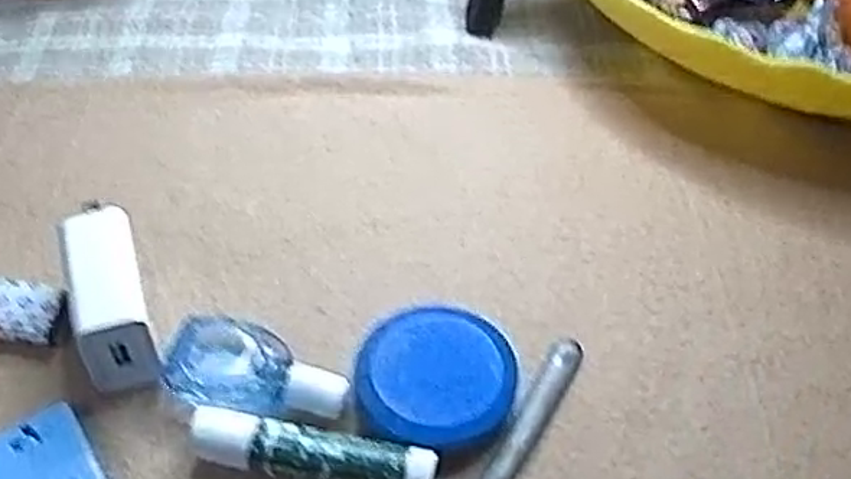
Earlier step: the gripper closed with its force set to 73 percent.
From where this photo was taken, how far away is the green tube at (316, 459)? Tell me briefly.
24.3 centimeters or so.
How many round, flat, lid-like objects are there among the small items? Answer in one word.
One
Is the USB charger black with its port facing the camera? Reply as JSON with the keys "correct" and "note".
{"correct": false, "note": "The USB charger is white, though its port does face the camera."}
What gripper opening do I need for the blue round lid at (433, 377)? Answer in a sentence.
It measures about 5.0 centimeters.
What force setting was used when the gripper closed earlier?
73 percent
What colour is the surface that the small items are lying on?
Light brown
